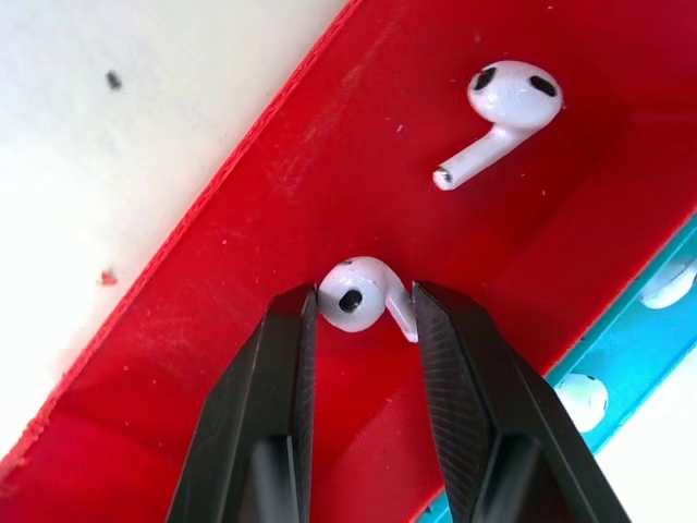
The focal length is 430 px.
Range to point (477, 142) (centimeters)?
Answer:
10.2 centimeters
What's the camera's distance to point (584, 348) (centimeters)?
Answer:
8.9 centimeters
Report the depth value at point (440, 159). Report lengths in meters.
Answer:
0.105 meters
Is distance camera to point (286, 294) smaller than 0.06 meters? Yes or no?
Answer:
no
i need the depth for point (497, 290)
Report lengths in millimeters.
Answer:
113 millimeters
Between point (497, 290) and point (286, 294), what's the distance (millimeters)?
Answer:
58 millimeters
